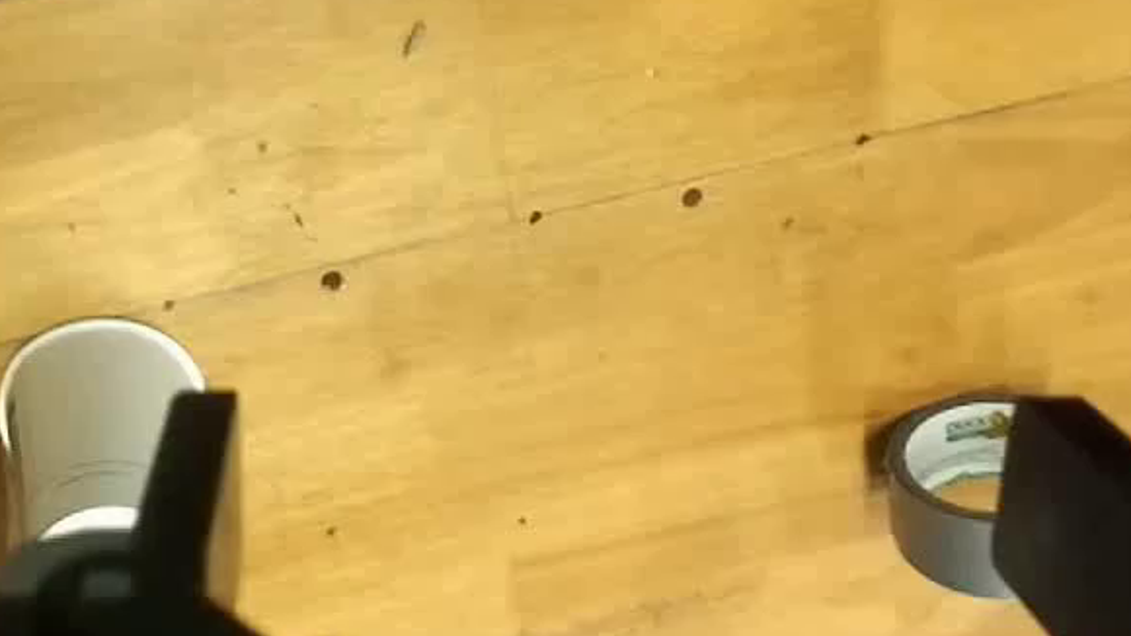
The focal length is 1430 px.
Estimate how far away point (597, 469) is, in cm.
68.0
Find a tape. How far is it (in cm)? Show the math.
Pixel: (942, 449)
Edges: (946, 585), (947, 400)
Span in pixels = √((947 - 946)² + (585 - 400)²) = 185 px
Real span ≈ 8.7 cm
Depth = focal length × real span / span in pixels = 1430 × 8.7 / 185 = 67.2 cm
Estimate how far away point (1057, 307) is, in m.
0.677
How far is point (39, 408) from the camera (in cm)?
61.8
